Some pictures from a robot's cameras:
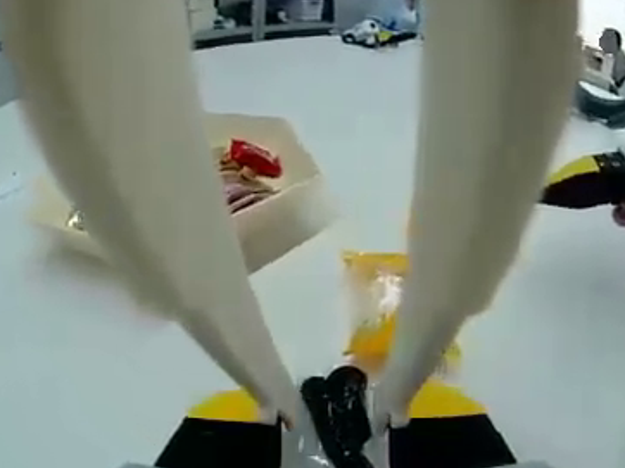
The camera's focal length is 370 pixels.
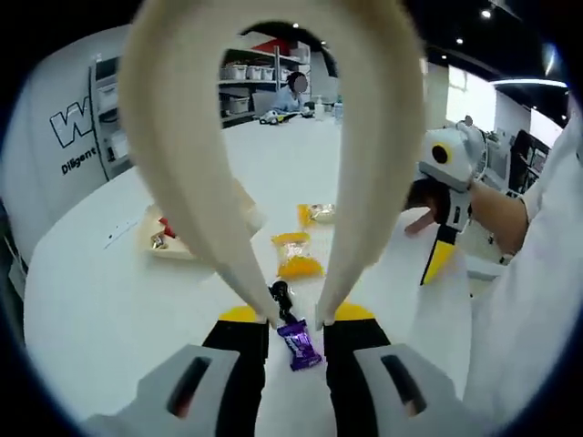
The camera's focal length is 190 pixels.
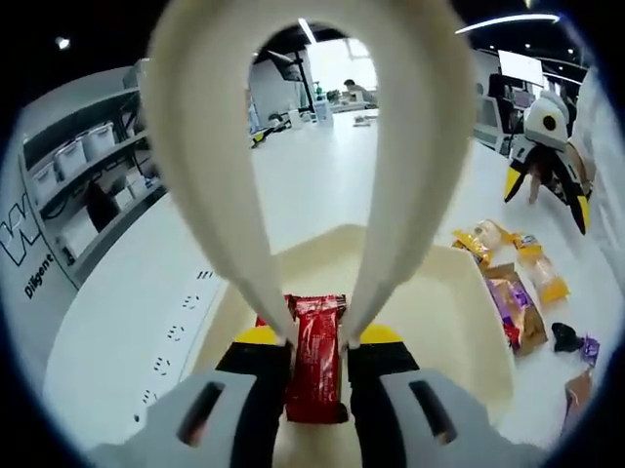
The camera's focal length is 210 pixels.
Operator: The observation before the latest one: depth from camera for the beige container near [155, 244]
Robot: 23.4cm
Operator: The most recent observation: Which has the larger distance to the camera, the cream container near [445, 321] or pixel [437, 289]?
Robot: pixel [437, 289]
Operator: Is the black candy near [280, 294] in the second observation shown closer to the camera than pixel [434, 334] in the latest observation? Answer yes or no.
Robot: no
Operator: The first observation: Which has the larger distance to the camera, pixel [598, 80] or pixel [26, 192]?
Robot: pixel [598, 80]
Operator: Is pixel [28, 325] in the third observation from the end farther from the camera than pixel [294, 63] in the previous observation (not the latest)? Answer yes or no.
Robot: no
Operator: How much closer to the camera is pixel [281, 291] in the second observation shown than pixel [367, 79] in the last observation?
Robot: 302.3cm
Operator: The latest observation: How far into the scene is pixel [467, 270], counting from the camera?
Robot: 12.1cm
